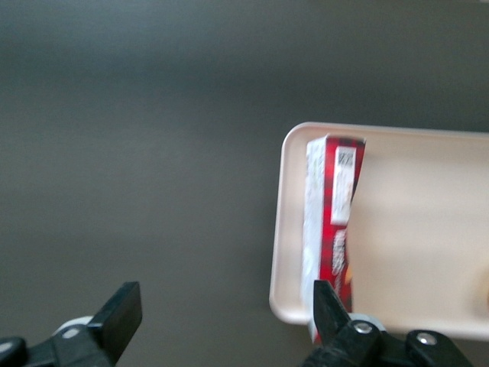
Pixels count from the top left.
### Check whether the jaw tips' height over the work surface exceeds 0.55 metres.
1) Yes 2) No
2

